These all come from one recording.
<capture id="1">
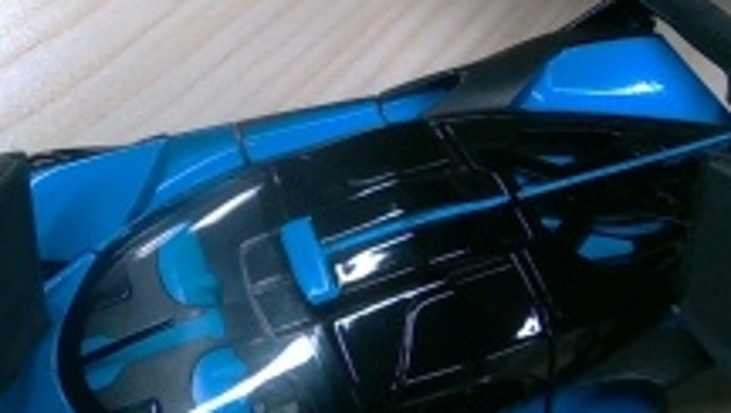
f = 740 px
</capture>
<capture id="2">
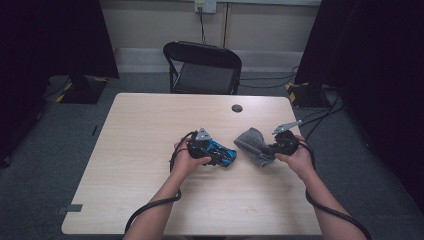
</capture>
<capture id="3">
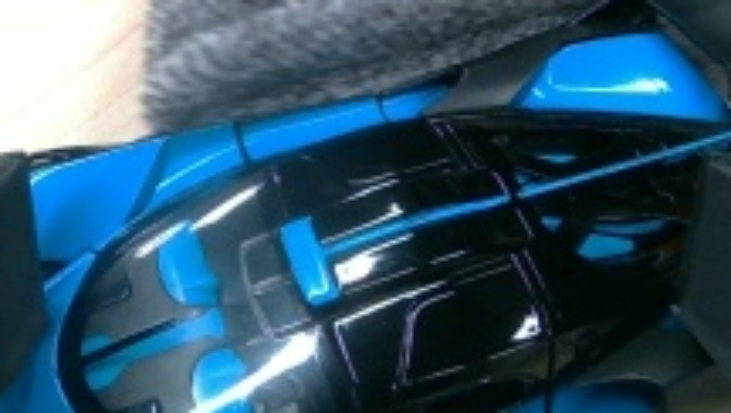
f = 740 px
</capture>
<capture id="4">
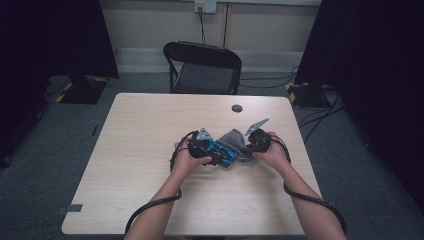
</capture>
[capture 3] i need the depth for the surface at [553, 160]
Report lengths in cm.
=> 10.7 centimeters
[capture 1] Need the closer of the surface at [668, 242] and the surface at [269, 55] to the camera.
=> The surface at [668, 242]
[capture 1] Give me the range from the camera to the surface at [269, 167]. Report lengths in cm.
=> 10.6 centimeters
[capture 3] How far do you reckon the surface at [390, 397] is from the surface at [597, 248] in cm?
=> 3.5 centimeters
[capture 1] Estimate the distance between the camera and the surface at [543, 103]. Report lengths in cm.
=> 12.1 centimeters
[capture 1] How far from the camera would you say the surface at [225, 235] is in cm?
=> 9.9 centimeters
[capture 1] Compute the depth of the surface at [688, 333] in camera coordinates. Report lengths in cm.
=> 9.7 centimeters
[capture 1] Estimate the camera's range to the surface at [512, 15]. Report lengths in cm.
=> 17.5 centimeters
